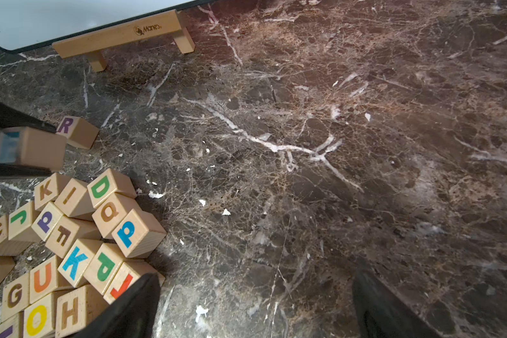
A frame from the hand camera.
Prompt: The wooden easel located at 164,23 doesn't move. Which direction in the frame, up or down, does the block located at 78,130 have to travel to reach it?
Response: up

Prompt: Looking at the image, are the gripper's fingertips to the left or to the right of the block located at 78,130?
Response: right

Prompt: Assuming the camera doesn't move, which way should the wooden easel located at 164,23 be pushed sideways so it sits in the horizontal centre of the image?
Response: right

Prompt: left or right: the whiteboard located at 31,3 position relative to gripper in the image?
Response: left

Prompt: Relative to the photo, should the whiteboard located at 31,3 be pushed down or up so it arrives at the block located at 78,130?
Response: down

